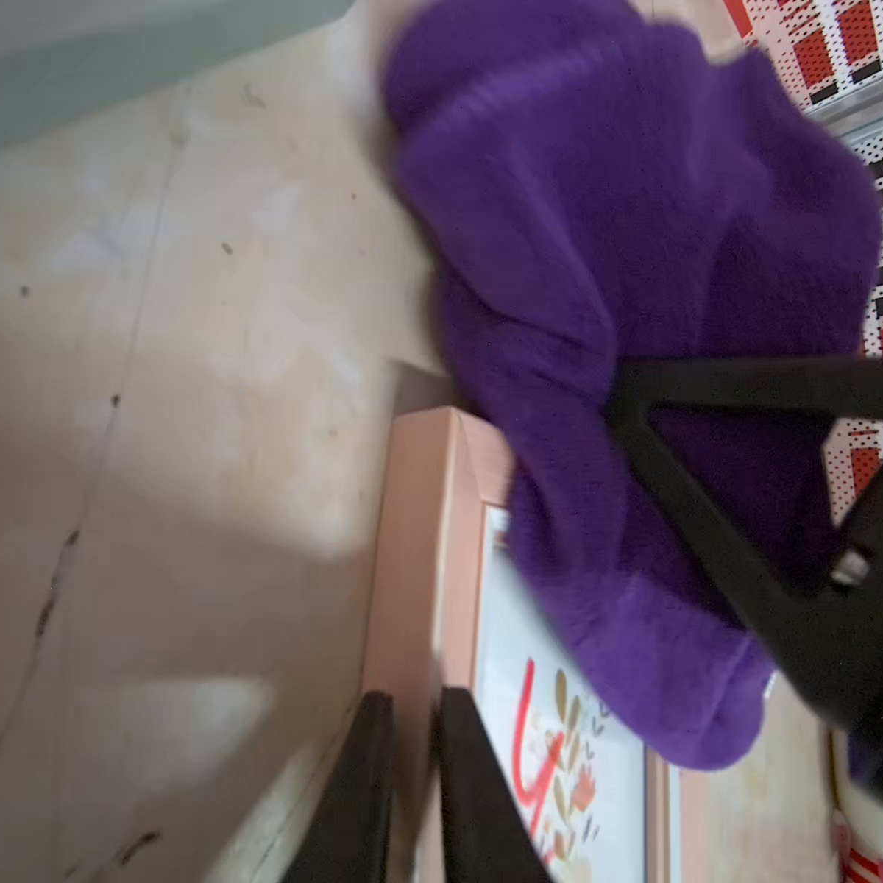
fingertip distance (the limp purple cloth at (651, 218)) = 115 millimeters
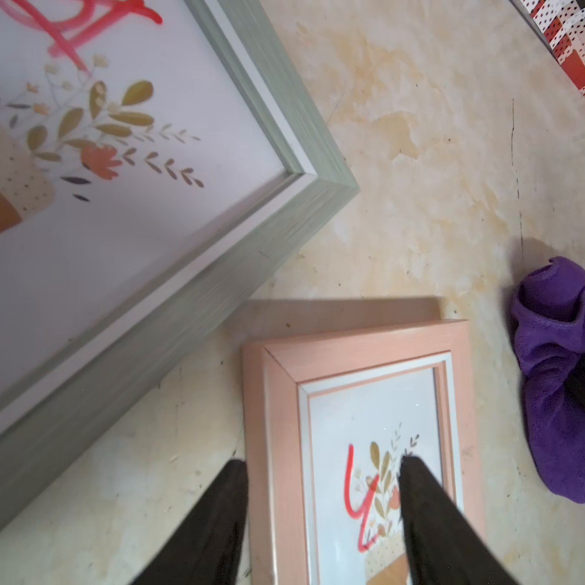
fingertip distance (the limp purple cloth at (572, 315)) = 262 millimeters
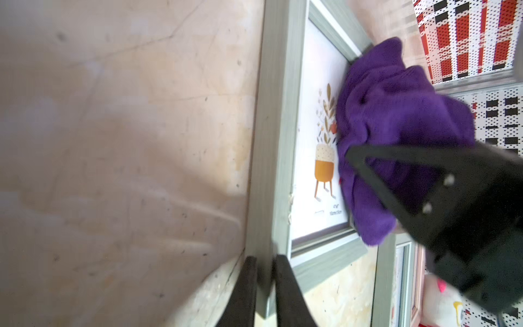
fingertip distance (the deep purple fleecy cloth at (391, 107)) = 130 millimeters
